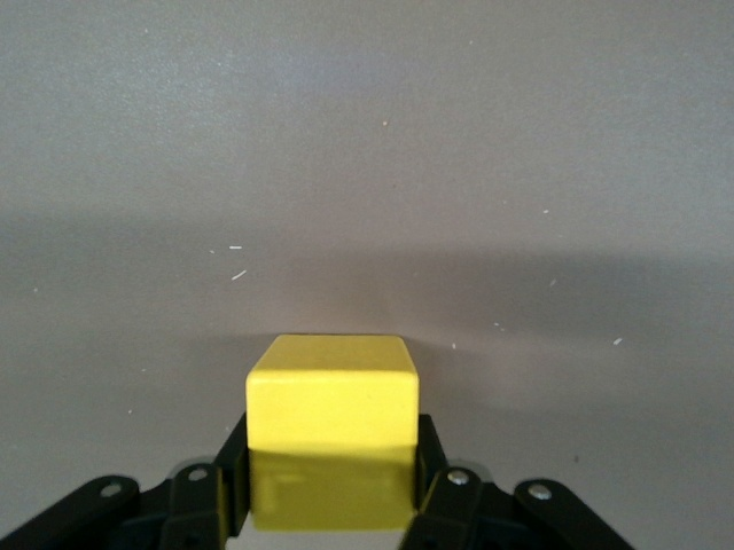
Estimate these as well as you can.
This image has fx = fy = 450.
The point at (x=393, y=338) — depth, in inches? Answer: approximately 6.6 inches
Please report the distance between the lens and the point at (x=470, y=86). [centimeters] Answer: approximately 15.4 centimeters
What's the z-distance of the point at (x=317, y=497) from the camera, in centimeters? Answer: approximately 13.3 centimeters
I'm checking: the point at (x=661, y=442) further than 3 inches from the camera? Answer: yes
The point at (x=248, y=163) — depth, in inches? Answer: approximately 6.4 inches
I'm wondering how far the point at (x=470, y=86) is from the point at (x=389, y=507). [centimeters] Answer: approximately 14.1 centimeters
